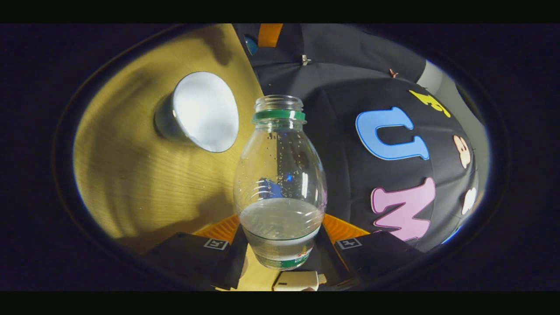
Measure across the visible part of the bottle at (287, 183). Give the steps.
True span: about 5.8 cm
Edges: (234, 183), (326, 183)
Span in the image = 326 - 234 = 92 px
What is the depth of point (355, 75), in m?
0.377
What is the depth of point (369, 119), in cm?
42.2
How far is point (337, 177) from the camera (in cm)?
45.9
